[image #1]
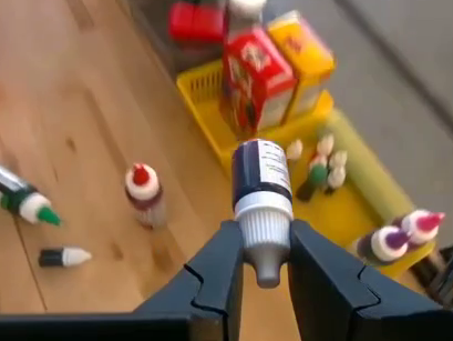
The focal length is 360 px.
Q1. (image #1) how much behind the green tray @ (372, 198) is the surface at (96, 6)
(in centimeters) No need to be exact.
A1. ~13 centimetres.

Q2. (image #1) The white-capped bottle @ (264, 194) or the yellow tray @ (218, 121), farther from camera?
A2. The yellow tray.

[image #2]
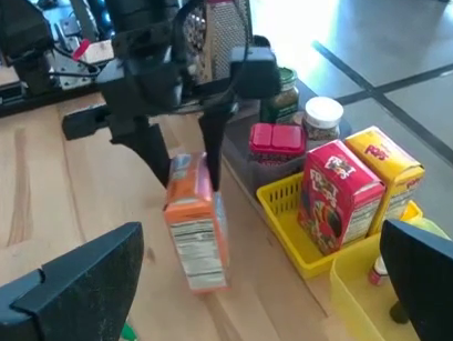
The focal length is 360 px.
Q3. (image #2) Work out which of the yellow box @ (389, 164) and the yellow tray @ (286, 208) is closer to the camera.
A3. The yellow box.

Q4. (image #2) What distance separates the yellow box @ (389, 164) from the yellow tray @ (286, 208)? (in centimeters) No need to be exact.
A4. ~15 centimetres.

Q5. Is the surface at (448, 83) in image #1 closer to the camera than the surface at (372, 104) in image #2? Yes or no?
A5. Yes.

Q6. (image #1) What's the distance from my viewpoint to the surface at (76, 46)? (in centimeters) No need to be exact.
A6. ~50 centimetres.

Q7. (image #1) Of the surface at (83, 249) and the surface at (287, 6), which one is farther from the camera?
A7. The surface at (287, 6).

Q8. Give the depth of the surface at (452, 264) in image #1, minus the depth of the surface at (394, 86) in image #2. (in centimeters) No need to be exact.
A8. -170 centimetres.

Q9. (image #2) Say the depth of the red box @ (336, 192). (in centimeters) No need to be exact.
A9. ~34 centimetres.

